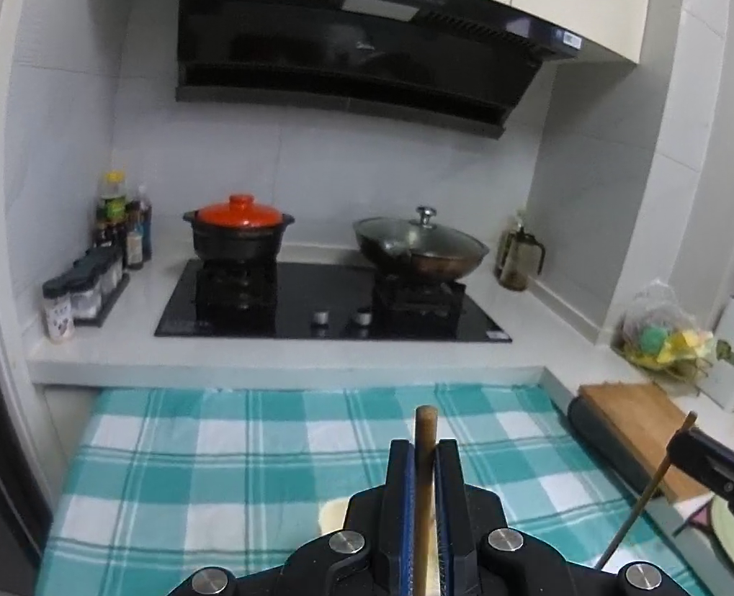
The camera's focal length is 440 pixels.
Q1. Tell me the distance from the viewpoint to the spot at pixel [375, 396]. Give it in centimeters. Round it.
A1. 77 cm

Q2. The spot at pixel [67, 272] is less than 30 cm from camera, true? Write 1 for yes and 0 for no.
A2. 0

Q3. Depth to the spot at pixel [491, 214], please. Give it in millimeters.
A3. 1322 mm

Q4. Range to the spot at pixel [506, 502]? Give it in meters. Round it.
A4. 0.56 m

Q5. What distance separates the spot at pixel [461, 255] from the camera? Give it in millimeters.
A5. 930 mm

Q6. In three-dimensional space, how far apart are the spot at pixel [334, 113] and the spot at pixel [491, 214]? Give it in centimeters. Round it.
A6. 56 cm

